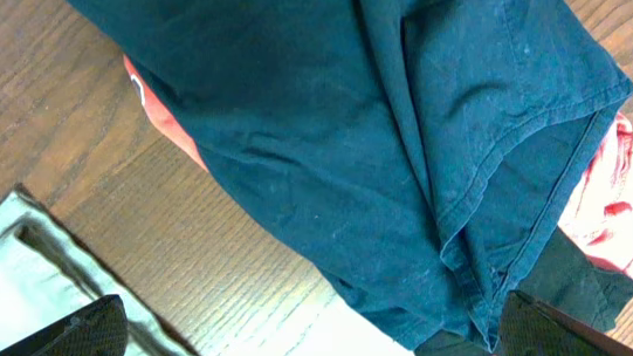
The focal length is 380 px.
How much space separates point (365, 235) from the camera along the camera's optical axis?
0.230 meters

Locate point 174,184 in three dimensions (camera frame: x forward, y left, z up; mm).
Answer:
(247, 93, -4)

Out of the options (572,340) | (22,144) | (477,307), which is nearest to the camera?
(572,340)

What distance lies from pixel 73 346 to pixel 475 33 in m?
0.247

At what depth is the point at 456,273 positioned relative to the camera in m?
0.225

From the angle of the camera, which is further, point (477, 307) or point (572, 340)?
point (477, 307)

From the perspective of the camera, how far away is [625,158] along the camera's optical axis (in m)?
0.274

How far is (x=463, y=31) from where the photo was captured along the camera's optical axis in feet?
0.751

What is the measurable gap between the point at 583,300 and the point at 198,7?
31.3 cm

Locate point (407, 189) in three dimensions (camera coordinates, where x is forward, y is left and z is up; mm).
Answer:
(230, -55, -7)

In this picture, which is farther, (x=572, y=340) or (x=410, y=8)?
(x=410, y=8)

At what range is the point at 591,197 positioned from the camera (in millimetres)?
268

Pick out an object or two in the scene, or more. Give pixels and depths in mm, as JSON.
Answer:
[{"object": "khaki shorts", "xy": [9, 268], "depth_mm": 233}, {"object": "navy cloth", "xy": [372, 129], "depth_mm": 226}]

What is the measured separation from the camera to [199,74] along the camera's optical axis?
21.9 centimetres

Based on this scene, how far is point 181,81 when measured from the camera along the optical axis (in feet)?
0.718

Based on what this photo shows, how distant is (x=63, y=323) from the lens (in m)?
0.076

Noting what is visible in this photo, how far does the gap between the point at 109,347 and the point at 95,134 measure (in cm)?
19.3

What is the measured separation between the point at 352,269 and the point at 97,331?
166 mm
